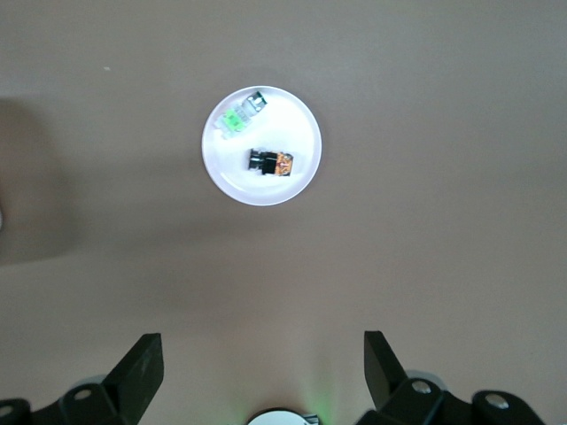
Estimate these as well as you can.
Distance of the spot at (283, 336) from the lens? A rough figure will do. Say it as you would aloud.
Sixty-five centimetres.
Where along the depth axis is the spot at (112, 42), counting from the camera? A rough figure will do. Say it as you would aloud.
Forty-nine centimetres.
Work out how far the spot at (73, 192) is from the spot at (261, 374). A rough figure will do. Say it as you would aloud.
Forty-eight centimetres.
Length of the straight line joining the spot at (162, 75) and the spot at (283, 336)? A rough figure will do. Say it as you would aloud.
Fifty centimetres.
